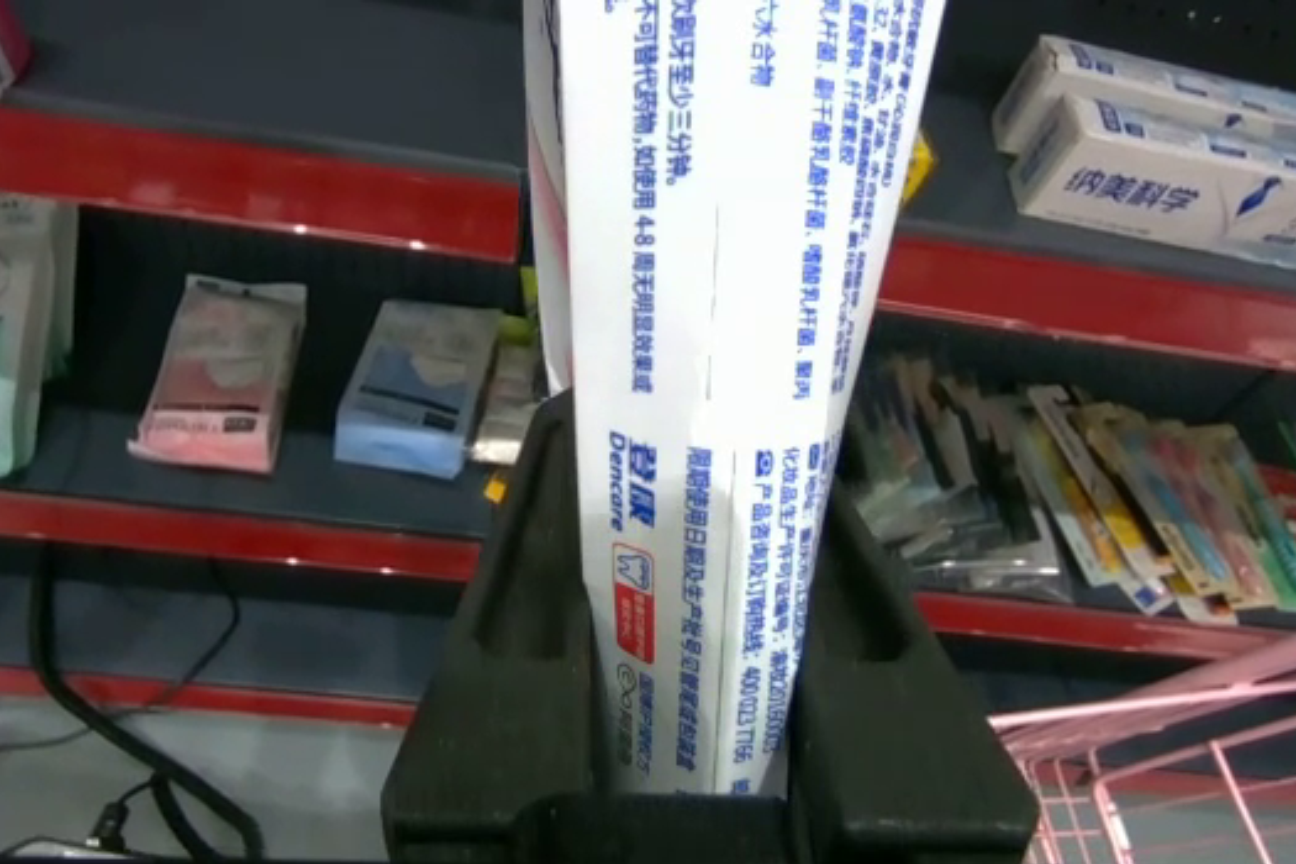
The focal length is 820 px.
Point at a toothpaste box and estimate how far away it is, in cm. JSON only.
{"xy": [1121, 171], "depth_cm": 42.3}
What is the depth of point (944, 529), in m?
0.780
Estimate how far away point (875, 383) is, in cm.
85.9
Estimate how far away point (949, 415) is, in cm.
84.9
